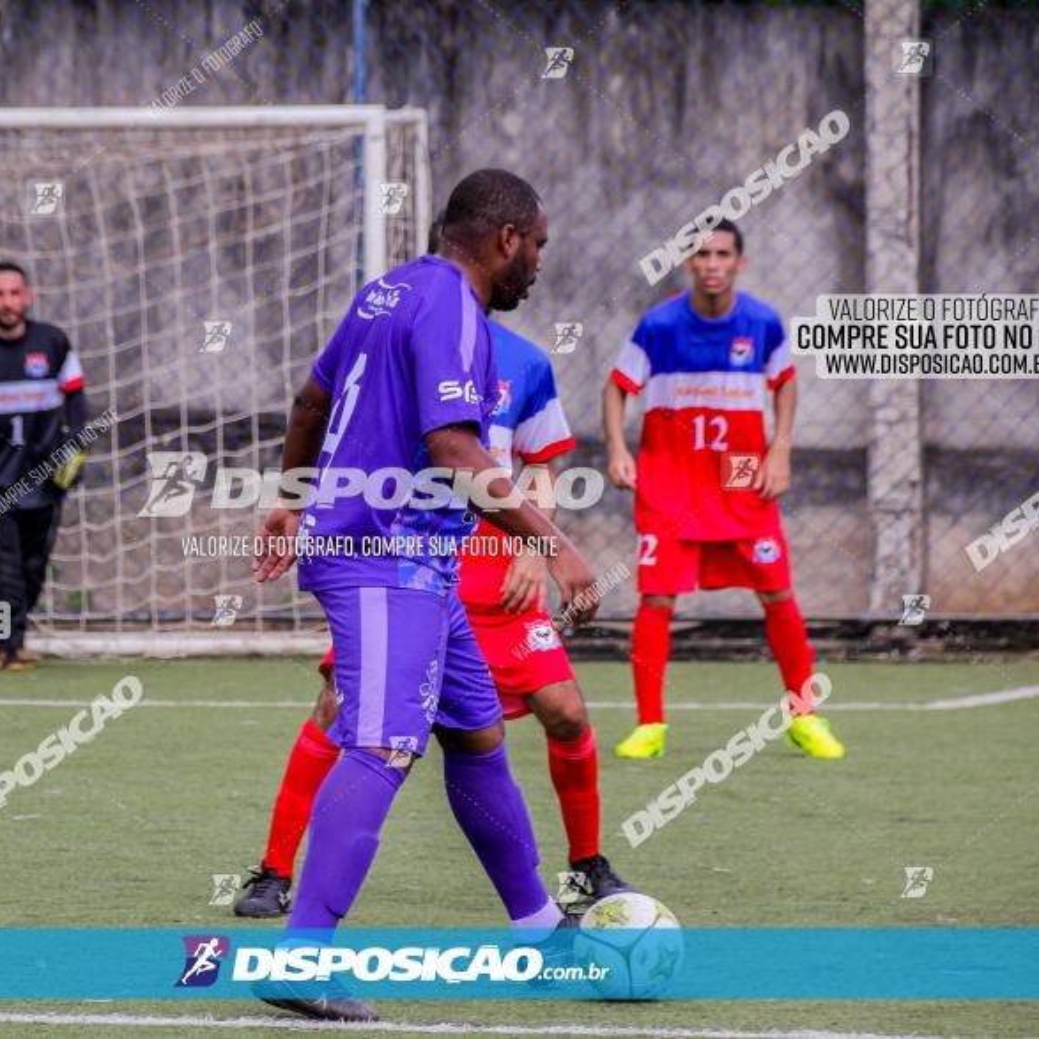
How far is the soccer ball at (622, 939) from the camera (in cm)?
953.9
